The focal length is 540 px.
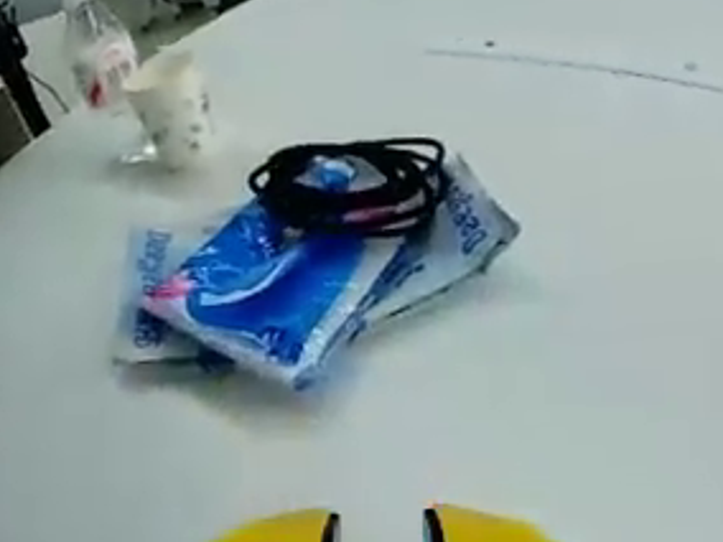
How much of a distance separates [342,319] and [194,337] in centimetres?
6.7

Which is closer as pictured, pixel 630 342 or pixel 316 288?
pixel 630 342

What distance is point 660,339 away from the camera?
216mm

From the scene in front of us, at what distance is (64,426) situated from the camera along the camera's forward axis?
24.9cm

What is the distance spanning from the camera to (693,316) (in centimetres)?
22.0

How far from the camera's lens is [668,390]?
0.649ft

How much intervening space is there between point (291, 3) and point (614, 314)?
2.386 ft

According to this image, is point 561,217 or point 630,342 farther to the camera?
point 561,217

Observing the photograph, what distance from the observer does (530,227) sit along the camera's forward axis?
0.945 ft

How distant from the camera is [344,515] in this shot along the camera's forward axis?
0.632 feet

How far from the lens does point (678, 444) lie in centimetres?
18.0

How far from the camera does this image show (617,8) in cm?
52.5

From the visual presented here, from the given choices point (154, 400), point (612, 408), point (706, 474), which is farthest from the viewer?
point (154, 400)

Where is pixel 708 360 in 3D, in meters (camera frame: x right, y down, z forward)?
(0.155, 0.040, 0.202)

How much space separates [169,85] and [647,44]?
44.1 cm

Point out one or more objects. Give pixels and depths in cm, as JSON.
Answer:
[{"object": "packets", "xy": [291, 281], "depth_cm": 26.0}]

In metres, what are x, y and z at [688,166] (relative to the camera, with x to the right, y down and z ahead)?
(0.212, -0.068, 0.299)

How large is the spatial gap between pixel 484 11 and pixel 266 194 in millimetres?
430
